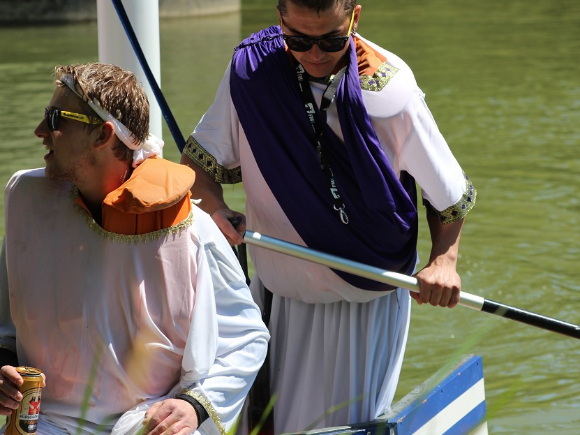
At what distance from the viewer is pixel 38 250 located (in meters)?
5.38

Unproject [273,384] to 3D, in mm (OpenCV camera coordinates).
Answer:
(-56, 556, 6844)

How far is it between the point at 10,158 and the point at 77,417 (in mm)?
15065

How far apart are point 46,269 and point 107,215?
22cm

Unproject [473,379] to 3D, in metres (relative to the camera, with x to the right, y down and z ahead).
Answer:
(0.58, 0.51, 6.44)

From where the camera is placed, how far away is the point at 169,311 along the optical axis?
5.36 m

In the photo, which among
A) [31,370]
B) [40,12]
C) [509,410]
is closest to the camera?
[31,370]

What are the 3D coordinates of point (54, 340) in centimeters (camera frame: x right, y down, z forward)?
(-61, 32, 534)

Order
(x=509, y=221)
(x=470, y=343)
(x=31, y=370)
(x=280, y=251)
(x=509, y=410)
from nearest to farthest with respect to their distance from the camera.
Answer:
(x=470, y=343)
(x=31, y=370)
(x=280, y=251)
(x=509, y=410)
(x=509, y=221)

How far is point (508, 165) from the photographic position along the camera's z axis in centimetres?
1901

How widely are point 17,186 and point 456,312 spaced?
25.0 feet

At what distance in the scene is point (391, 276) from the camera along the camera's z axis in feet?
19.6

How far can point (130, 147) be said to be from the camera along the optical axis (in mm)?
5310

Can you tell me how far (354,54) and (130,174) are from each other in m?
0.95

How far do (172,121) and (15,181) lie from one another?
1467 mm

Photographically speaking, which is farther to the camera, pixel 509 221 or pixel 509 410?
pixel 509 221

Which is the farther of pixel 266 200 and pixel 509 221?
pixel 509 221

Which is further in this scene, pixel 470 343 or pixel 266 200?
pixel 266 200

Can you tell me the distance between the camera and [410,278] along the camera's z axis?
6002mm

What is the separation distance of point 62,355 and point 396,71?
1432mm

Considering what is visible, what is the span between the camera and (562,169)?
18572 millimetres

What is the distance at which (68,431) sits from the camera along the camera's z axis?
5.27 m

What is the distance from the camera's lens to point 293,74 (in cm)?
617
